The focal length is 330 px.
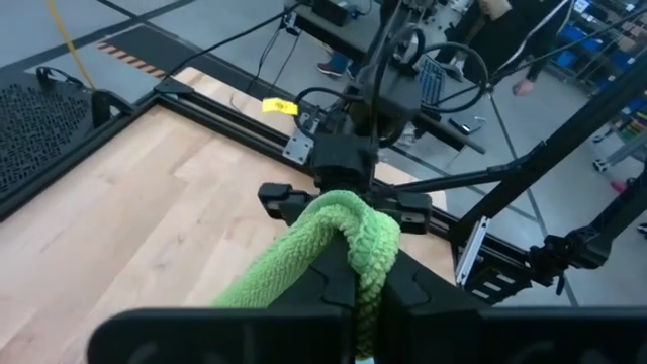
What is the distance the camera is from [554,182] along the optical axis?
3.587 m

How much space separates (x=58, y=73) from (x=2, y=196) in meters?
0.755

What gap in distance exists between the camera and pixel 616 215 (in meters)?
0.650

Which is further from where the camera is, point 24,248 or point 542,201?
point 542,201

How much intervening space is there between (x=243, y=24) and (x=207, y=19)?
0.324m

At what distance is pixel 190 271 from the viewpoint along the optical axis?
1.560ft

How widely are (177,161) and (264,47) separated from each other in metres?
2.495

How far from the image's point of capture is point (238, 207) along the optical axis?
0.587 metres

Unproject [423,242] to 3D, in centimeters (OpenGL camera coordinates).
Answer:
(21.6, -12.8, -72.9)

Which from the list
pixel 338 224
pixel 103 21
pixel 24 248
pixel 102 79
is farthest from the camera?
pixel 103 21

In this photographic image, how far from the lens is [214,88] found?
30.98 inches

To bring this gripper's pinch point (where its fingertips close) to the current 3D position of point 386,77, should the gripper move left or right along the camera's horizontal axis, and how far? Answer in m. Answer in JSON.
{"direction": "right", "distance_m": 0.052}

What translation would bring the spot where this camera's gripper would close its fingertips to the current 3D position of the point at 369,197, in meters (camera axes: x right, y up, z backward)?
(0.035, 0.006, -0.229)

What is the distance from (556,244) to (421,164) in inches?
74.25

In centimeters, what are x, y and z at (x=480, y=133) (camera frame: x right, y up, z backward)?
(51.6, 17.0, -108.7)

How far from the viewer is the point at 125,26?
221.4cm

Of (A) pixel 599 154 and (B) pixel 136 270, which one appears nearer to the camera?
(B) pixel 136 270

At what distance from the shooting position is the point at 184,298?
44.7 centimetres

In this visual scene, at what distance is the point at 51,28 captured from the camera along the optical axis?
190.7 cm

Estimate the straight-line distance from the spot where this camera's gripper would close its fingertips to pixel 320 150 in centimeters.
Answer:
21.9

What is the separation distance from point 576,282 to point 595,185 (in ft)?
7.549

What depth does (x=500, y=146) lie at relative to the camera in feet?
11.368

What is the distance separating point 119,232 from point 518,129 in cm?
400.5

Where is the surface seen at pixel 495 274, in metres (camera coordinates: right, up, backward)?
(0.418, -0.221, -0.801)

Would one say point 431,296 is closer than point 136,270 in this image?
Yes

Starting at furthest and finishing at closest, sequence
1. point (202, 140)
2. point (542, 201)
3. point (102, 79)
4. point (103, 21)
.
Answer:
1. point (542, 201)
2. point (103, 21)
3. point (102, 79)
4. point (202, 140)

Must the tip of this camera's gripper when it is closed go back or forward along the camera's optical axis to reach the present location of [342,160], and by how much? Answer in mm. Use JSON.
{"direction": "forward", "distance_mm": 204}
